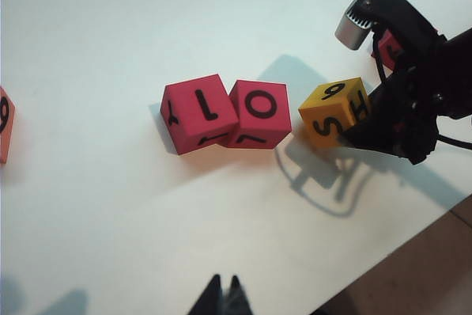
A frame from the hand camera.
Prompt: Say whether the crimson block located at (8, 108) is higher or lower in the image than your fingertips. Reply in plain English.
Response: The crimson block located at (8, 108) is higher in the image.

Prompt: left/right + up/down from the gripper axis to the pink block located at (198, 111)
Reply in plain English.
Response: The in-plane displacement from the gripper axis to the pink block located at (198, 111) amounts to 4.4 cm to the left and 4.0 cm down.

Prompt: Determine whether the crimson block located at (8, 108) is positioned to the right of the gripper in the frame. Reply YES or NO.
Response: NO

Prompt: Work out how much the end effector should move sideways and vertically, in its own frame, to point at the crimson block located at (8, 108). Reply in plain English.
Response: Move the gripper 19.5 cm to the left and 3.5 cm down.

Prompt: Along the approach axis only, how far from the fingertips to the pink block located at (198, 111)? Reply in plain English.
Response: The pink block located at (198, 111): 20.9 cm.

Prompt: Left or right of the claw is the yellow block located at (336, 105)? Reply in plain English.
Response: Right, no doubt.

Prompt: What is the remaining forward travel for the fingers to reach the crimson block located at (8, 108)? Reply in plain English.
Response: 20.2 cm more.

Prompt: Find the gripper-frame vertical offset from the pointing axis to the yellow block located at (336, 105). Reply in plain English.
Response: The gripper's vertical error to the yellow block located at (336, 105), expressed in its own frame, is 4.7 cm down.

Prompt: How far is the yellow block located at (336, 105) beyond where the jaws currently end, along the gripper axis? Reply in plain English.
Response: 23.9 cm in the pointing direction.

